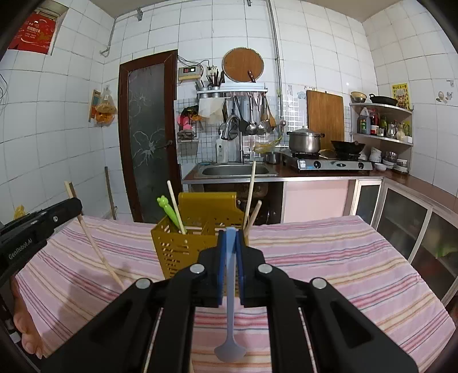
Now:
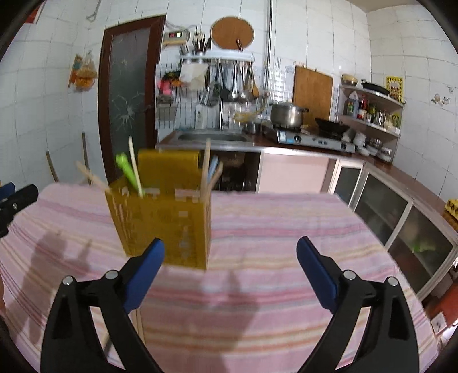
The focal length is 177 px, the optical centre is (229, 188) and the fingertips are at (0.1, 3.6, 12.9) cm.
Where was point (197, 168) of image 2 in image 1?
[235, 207]
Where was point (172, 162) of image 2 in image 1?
[211, 202]
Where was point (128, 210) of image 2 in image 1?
[173, 247]
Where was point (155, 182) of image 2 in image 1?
[195, 220]
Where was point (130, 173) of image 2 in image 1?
[172, 213]
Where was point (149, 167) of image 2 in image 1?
[189, 207]
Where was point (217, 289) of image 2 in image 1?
[257, 313]
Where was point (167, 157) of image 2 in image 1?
[205, 198]
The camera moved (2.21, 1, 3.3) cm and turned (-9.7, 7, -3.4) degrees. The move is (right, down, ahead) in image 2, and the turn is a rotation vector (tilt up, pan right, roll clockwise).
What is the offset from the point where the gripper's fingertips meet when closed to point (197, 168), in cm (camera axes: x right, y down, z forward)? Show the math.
Match in image 1: (235, 207)
Lens distortion: small
With the camera's turn undone = (235, 207) rotated by (9.7, -7, 3.4) degrees = (213, 177)
Shift in x = 213 - 197 = 16 px
Pixels from centre = 213 - 229 = -16 px
Depth = (focal length * move right - pixels from centre * move ahead) / shift = (177 * 2.21 - (-16) * 3.3) / 16 = (391.17 - (-52.8)) / 16 = 443.97 / 16 = 27.7 cm
Right of the camera = (x - centre x) * depth / focal length = (197 - 229) * 27.7 / 177 = -5.0 cm
Down from the camera = (y - centre y) * depth / focal length = (168 - 188) * 27.7 / 177 = -3.1 cm
Offset = (right, down, depth) - fingertips = (-5.0, -3.1, 27.7) - (0.1, 3.6, 12.9) = (-5.1, -6.7, 14.8) cm
Between the fingers? no
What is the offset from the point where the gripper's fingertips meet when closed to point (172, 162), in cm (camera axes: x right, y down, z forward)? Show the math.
Match in image 1: (211, 202)
Lens distortion: too large to triangulate
Depth by eye: about 26.7 cm
Right of the camera: about -9.0 cm
Down from the camera: about -4.1 cm
Offset = (right, down, depth) - fingertips = (-9.0, -4.1, 26.7) - (0.1, 3.6, 12.9) = (-9.1, -7.7, 13.8) cm
Between the fingers? no
